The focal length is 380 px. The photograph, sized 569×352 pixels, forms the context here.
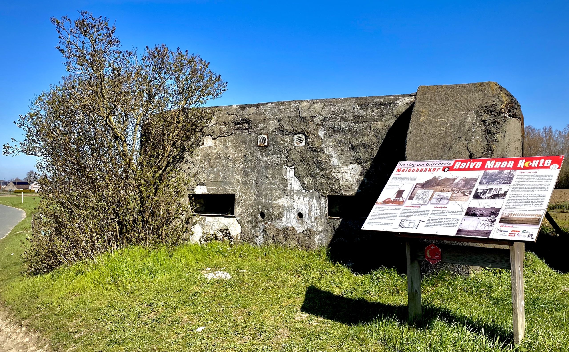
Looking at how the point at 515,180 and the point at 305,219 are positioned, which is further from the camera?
the point at 305,219

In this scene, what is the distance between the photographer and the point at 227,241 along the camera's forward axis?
6.41m

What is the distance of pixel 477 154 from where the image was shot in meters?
4.41

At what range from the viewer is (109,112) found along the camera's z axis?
235 inches

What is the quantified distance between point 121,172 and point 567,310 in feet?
19.5

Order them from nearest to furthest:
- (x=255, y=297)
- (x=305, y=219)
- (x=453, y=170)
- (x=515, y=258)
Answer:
(x=515, y=258) → (x=453, y=170) → (x=255, y=297) → (x=305, y=219)

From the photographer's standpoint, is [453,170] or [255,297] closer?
[453,170]

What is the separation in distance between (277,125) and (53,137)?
3489 mm

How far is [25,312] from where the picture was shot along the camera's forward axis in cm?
454

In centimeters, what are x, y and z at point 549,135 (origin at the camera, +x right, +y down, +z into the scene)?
(1821, -277, 2584)

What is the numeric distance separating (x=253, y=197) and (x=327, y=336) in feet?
10.4

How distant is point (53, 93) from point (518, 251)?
22.5ft

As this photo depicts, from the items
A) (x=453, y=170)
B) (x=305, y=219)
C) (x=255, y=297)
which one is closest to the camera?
(x=453, y=170)

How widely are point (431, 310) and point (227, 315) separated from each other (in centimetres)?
206

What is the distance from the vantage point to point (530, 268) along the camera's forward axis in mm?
4613

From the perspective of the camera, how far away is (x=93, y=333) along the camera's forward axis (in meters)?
3.82

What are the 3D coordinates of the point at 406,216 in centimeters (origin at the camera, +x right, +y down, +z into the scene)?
(102, 34, 314)

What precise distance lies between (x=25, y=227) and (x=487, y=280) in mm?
12235

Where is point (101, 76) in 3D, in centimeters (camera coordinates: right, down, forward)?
(-288, -156, 591)

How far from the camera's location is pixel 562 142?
25.5 meters

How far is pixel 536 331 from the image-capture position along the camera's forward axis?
3.09m

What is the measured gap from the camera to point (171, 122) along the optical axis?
6.46 meters

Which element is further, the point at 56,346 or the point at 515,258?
the point at 56,346
